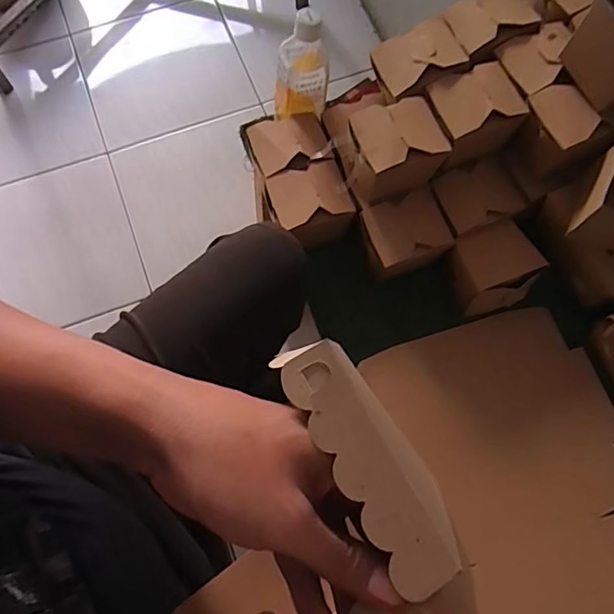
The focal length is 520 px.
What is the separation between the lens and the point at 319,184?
0.671 m

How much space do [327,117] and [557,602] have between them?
2.183ft

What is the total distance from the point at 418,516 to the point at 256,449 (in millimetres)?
82

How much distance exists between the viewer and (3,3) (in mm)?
1409

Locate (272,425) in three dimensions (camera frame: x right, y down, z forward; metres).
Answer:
(-0.016, 0.055, 0.242)

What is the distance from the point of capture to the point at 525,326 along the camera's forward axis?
0.695 meters

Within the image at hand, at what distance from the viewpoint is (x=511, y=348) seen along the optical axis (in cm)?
68.4

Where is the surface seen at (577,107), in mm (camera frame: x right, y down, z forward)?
(309, -228, 598)

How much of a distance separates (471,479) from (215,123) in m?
1.053

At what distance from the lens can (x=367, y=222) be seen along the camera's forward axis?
663 mm

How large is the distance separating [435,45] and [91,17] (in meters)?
1.426

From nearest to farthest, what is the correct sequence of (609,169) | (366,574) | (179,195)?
(366,574), (609,169), (179,195)

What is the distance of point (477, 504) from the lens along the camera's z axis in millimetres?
616

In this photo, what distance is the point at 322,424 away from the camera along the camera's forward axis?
244 mm

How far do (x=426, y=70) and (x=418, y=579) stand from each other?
22.28 inches

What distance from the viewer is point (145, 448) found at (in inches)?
9.82

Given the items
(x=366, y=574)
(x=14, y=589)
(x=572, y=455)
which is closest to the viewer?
(x=366, y=574)

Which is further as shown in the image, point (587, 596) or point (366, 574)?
point (587, 596)

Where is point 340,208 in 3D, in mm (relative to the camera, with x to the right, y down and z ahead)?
(42, -125, 657)

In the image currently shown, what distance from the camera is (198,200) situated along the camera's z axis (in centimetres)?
115.0

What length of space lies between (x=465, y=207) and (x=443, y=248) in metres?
0.060

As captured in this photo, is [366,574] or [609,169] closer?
[366,574]

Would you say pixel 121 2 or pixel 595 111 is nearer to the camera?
pixel 595 111
